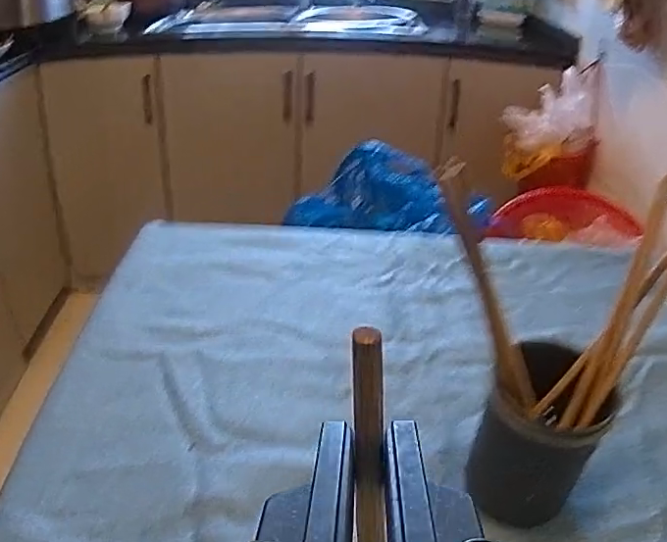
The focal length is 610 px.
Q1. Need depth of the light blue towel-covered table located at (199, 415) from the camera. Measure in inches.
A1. Close to 17.3 inches.

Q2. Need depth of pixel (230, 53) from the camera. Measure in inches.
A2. Close to 56.6 inches.

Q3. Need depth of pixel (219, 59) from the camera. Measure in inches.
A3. Close to 56.8 inches.

